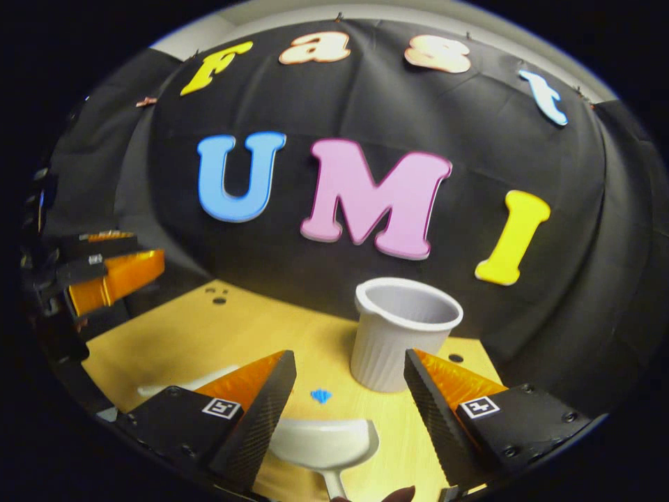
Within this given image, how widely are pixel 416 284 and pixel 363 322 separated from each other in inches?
7.48

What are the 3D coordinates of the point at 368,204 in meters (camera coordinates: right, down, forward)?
(0.085, -0.132, 0.543)

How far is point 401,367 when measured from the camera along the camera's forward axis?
13.80 inches

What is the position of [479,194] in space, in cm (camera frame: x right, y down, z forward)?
(36.0, -16.4, 46.0)

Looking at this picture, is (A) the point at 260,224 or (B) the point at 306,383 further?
(A) the point at 260,224

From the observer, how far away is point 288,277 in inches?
27.28

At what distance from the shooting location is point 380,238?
56.9cm

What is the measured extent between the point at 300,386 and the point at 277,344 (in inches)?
6.33

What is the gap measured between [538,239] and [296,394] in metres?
0.757

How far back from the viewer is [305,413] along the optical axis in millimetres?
317

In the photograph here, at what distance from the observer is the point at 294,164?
55.8cm

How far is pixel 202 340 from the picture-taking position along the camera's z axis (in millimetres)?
470

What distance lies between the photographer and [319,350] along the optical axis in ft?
1.730

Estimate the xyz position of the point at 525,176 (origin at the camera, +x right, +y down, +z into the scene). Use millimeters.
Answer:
(501, -234, 396)

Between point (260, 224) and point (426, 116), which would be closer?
point (426, 116)

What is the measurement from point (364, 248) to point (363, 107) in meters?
0.430

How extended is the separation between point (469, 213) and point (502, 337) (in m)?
0.511

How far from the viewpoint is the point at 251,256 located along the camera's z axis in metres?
0.704

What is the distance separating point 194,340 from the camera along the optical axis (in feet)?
1.505

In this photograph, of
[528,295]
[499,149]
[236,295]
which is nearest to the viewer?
[499,149]

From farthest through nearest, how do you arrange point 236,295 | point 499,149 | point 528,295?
point 236,295 → point 528,295 → point 499,149

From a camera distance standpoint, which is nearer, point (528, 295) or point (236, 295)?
point (528, 295)

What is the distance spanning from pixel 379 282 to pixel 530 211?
0.475 meters
